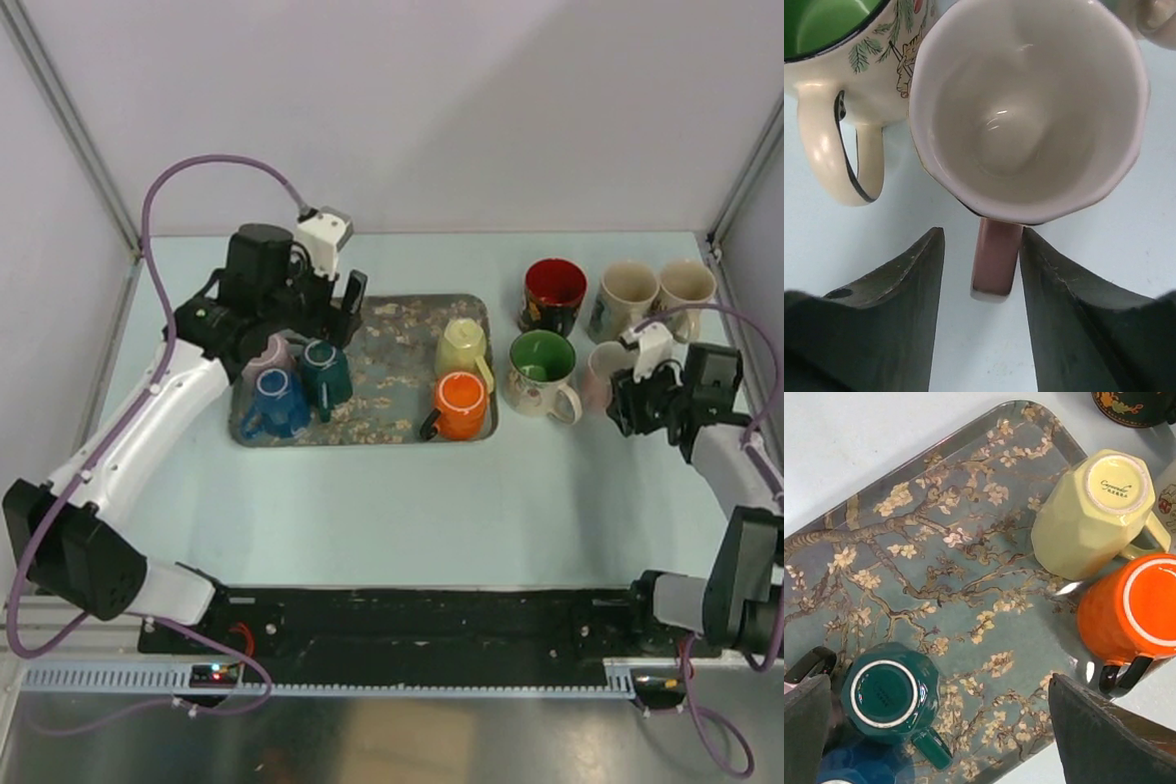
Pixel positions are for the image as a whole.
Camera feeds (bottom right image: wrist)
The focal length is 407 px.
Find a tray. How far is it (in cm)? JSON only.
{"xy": [920, 560], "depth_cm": 41.0}
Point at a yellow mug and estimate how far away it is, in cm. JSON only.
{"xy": [1096, 508], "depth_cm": 30.0}
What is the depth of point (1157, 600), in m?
0.317
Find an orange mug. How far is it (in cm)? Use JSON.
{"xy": [1148, 604], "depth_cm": 31.6}
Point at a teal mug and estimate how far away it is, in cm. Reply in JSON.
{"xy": [884, 692], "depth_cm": 28.4}
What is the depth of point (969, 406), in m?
0.437
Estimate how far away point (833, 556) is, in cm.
41.4
